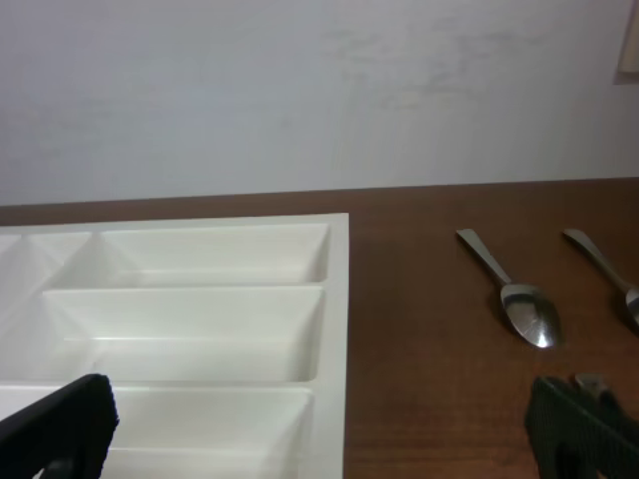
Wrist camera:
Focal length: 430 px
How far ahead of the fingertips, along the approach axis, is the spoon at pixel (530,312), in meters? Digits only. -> 0.229
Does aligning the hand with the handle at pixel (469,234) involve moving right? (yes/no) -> yes
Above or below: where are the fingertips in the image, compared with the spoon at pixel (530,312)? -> below
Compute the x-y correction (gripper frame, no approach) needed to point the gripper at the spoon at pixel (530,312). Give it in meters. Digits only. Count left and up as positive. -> -0.177, -0.133
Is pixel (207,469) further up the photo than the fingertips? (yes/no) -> no
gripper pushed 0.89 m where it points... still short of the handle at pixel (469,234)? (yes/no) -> no
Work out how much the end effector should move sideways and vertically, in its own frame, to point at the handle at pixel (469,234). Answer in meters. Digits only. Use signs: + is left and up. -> -0.168, -0.124
